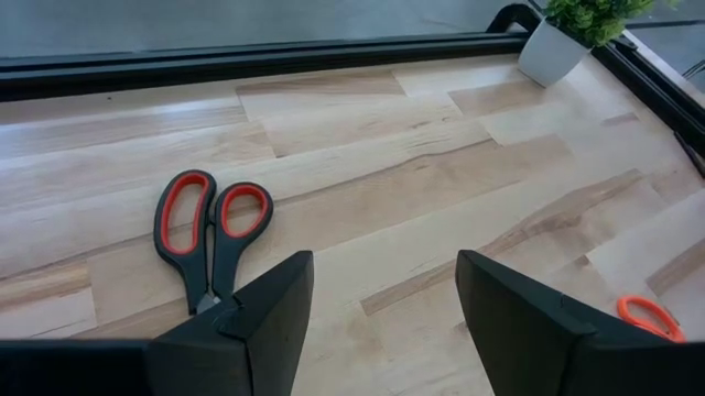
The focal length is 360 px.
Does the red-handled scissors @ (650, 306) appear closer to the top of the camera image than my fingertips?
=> no
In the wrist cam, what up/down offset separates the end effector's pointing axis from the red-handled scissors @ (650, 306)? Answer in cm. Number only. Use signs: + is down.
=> 13.9
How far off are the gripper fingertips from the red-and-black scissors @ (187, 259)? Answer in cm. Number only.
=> 16.1
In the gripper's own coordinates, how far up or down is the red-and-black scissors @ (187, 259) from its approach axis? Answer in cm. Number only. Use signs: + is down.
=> 5.4
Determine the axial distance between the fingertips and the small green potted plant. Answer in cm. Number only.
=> 34.7
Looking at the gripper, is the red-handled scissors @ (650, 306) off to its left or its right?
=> right
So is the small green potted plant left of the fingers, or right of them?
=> right
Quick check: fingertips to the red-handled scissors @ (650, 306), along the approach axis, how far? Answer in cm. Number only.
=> 16.6
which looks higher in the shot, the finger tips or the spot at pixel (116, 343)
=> the finger tips
